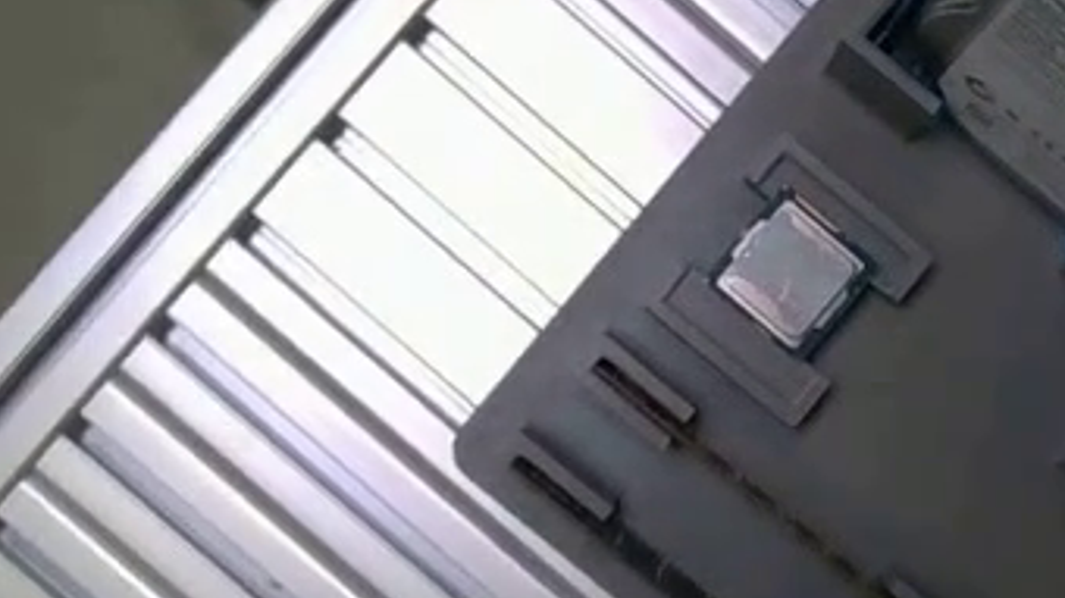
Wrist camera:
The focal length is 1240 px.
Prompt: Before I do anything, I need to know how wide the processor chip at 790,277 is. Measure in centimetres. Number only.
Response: 3.4

